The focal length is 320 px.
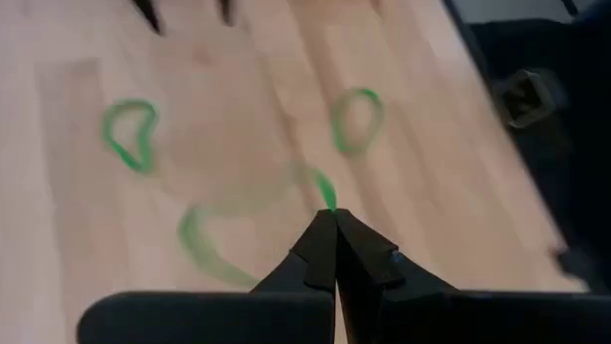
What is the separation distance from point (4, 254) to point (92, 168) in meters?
0.077

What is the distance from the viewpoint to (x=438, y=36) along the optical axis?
13.73 inches

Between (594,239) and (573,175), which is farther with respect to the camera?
(573,175)

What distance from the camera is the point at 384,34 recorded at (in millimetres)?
335

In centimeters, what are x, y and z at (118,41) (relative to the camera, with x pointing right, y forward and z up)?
(-16.3, 27.8, 11.4)

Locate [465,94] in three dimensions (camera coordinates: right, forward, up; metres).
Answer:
(0.165, 0.331, 0.080)

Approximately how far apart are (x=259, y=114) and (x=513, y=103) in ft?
0.854

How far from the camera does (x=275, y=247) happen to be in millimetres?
249

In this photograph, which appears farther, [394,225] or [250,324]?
[394,225]

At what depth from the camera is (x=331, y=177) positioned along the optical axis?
275mm

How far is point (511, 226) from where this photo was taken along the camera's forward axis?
11.55 inches

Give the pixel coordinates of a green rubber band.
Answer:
(210,248)

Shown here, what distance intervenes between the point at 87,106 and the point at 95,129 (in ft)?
0.070

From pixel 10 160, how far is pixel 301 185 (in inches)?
8.54

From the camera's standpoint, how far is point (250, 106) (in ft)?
0.925

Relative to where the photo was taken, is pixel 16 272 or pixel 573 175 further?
pixel 573 175

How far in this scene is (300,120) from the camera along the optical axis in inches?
11.29

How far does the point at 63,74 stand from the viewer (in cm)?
25.9
